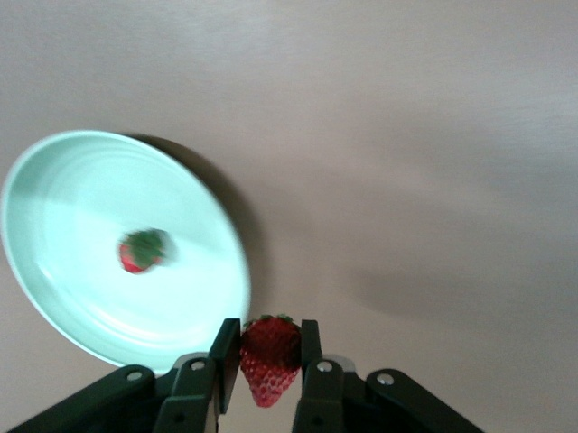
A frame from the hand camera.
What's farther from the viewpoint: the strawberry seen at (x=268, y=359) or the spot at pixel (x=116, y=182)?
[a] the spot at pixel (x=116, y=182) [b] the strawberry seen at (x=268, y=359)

[a]

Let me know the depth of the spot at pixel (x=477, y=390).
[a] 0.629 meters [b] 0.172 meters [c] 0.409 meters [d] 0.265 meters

[d]

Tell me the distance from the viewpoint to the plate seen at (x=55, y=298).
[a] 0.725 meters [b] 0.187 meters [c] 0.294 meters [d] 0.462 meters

[c]

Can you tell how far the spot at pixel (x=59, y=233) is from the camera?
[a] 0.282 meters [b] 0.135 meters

[a]

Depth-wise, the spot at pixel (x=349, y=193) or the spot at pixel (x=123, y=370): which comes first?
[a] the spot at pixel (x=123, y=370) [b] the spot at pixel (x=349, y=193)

[a]

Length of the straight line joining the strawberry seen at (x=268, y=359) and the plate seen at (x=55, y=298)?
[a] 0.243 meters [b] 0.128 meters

[a]

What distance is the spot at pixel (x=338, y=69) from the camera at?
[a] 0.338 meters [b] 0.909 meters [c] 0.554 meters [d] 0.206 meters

[d]

